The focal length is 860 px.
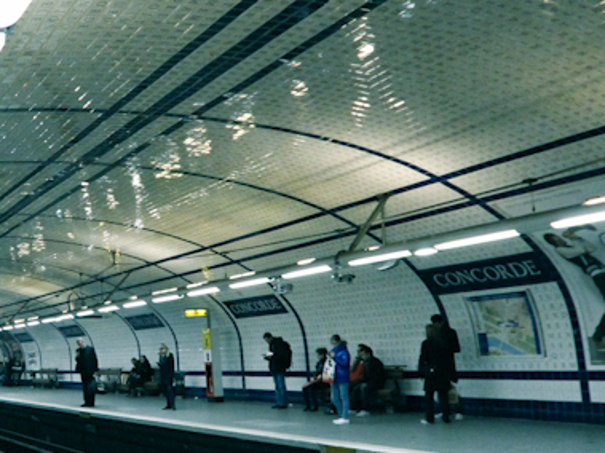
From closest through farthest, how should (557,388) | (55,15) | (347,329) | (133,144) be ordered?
(55,15) → (133,144) → (557,388) → (347,329)

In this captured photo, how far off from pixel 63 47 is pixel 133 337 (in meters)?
22.0

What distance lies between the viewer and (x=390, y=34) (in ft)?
23.7

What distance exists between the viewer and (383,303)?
17048 millimetres

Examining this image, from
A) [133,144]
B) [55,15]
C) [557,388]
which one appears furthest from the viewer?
[557,388]

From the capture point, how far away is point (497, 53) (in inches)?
302

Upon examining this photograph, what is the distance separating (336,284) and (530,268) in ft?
14.8

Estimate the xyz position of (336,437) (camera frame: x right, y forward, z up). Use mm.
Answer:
(418, 13031, -3098)

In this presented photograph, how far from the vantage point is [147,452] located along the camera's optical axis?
16753mm

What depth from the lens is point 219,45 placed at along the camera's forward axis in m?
7.19

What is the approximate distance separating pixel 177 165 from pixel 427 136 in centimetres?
323

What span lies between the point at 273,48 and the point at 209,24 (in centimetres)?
80

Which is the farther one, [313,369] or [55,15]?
[313,369]

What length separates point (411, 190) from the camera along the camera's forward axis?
12093mm

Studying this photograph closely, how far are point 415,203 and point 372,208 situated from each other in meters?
0.69

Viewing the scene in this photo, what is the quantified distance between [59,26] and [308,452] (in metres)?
7.71

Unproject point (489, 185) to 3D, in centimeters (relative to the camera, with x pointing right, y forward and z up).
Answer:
(225, 1151, 52)

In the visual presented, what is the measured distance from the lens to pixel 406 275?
15995mm

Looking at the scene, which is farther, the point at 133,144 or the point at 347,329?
the point at 347,329

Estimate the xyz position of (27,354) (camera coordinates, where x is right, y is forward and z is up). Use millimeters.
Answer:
(-13064, 39340, -6183)

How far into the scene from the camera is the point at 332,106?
8.95 m

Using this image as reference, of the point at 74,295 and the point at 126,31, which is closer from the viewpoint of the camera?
the point at 126,31

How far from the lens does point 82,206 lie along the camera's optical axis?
1356 cm
